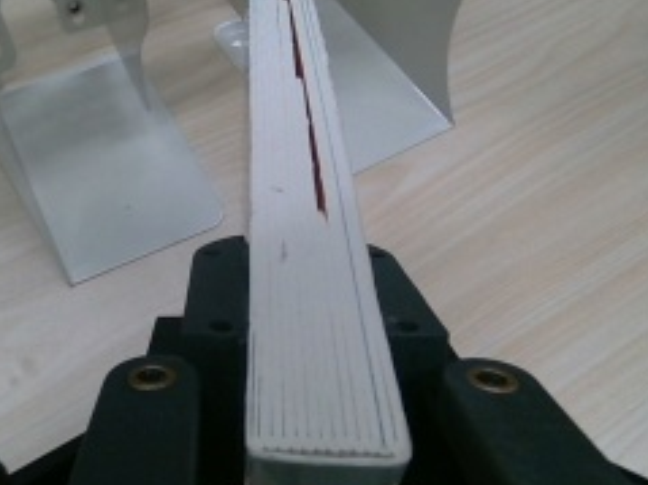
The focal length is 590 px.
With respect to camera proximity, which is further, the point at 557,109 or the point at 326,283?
the point at 557,109

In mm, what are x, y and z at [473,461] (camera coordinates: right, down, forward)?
(16, 24, 66)

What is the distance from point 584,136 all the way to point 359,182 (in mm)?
135

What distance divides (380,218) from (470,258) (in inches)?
1.88

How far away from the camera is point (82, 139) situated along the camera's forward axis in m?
0.31

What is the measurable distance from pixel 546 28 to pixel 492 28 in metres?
0.04

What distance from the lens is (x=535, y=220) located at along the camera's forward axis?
1.052ft

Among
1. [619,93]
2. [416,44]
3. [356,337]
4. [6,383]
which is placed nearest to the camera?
[356,337]

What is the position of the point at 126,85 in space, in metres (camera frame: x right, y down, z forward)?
(-0.116, -0.092, 0.332)

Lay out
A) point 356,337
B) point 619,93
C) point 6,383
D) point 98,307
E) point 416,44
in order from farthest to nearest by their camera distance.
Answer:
point 619,93 → point 416,44 → point 98,307 → point 6,383 → point 356,337

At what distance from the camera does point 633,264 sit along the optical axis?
1.032 feet

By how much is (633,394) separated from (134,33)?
1.036 feet

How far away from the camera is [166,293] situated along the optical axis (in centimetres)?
27.0

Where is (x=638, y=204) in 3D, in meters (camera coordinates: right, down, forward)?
(0.163, -0.020, 0.335)

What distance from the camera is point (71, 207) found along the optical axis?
0.936ft

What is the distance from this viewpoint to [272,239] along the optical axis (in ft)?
0.29

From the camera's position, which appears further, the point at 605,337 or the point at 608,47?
the point at 608,47

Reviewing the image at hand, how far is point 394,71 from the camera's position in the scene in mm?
363

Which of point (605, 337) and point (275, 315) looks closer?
point (275, 315)

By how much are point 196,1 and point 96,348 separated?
24.1 cm

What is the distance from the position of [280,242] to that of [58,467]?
0.04 m

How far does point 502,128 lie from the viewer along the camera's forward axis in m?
0.35

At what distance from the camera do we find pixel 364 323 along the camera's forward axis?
78 millimetres
